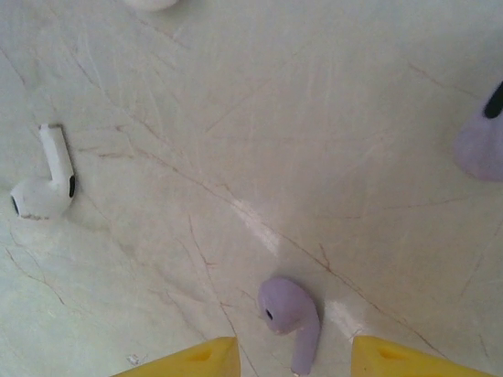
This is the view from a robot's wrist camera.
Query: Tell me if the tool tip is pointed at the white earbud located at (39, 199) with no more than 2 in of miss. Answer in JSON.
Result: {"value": false}
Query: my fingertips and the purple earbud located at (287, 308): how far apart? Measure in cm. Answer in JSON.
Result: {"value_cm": 1.3}
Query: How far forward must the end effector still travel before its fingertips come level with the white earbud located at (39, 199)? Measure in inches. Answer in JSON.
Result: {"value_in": 1.5}
